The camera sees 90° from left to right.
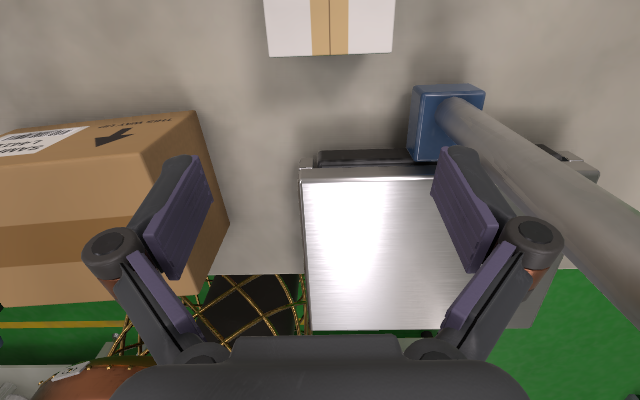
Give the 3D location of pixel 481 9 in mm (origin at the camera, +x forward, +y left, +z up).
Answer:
(310, -157, 185)

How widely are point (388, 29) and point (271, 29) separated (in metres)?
0.08

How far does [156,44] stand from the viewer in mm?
330

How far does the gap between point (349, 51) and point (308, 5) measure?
4.1cm

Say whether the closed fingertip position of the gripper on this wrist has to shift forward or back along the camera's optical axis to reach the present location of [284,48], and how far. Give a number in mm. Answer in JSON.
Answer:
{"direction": "forward", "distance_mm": 95}

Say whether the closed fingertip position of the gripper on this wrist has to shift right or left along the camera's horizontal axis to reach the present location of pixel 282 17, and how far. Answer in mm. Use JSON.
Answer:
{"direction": "left", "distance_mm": 26}

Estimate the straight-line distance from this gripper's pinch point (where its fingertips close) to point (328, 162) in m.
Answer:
0.21

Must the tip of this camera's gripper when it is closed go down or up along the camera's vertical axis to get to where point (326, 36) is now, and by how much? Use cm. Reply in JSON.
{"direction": "up", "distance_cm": 10.4}

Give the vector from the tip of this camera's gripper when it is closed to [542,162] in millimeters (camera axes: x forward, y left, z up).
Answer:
(33, -118, 9)

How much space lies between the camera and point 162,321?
0.07 meters

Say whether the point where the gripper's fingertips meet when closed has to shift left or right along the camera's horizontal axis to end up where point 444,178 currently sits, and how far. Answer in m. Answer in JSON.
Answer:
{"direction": "right", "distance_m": 0.048}

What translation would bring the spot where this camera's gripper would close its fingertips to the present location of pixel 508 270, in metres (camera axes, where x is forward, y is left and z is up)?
(-0.054, -0.048, -0.029)

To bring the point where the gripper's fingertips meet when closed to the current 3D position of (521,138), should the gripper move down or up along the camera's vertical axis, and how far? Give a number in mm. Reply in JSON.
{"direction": "up", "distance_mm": 27}

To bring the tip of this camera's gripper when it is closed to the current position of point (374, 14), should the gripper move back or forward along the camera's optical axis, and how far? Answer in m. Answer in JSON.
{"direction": "forward", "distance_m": 0.083}

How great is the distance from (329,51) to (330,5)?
2.8cm

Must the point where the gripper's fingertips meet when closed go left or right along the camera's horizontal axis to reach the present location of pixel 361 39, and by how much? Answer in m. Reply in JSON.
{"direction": "right", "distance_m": 0.030}

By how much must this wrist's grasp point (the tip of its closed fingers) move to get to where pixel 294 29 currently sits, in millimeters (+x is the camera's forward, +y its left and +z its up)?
(88, 18, 108)

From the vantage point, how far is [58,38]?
329 millimetres

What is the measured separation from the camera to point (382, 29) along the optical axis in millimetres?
223

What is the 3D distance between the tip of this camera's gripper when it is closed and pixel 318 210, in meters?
0.20
